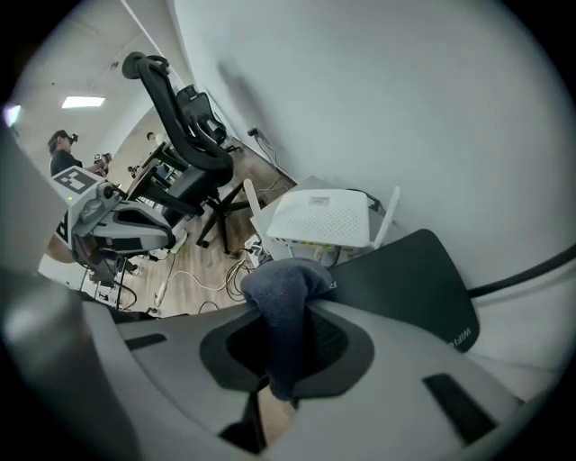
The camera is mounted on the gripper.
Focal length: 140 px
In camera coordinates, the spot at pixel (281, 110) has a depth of 34.9 centimeters.
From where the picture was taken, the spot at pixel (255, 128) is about 70.4 centimeters away.
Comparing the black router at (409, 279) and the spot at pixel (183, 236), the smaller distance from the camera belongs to the black router at (409, 279).
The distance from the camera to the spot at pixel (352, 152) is 25.2 centimeters.
